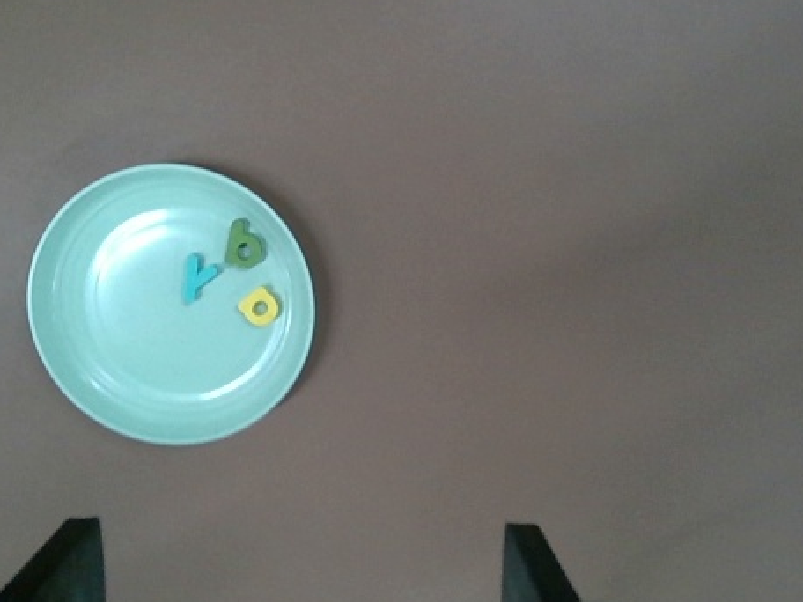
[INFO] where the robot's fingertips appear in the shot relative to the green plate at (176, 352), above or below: below
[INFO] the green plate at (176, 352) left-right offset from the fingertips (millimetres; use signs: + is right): -115
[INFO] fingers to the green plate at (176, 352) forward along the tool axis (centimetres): 33.2
